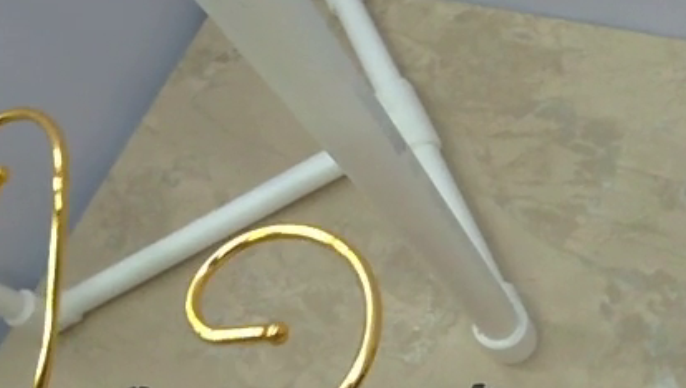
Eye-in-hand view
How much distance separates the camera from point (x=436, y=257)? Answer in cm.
It's roughly 33.8 centimetres from the lens.

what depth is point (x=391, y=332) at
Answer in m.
Roughly 0.507 metres.

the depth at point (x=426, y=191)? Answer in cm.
Close to 29.3 centimetres.

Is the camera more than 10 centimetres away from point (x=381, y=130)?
yes

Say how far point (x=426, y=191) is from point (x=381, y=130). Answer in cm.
Just about 4.8 centimetres.

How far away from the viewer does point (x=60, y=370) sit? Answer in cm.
Roughly 61.6 centimetres from the viewpoint.

